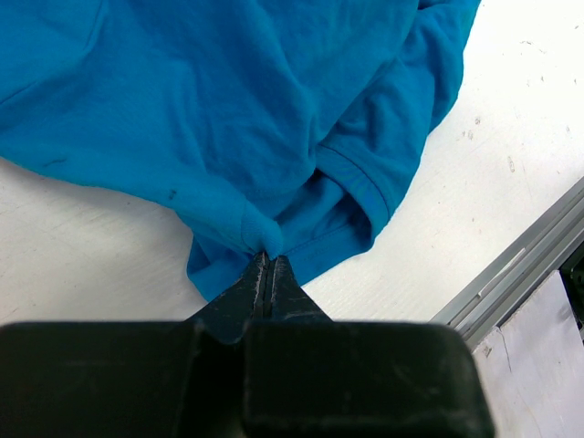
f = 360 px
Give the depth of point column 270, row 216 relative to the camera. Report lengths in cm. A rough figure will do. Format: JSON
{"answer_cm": 19}

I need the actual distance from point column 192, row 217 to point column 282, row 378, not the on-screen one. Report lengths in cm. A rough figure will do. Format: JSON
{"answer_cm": 14}

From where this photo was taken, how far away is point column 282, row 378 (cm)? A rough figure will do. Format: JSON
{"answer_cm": 3}

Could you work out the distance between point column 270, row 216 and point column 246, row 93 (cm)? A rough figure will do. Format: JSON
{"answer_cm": 6}

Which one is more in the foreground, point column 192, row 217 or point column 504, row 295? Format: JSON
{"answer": "point column 192, row 217"}

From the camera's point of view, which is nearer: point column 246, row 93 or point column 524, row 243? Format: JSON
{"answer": "point column 246, row 93"}

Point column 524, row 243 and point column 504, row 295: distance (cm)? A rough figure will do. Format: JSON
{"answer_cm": 5}

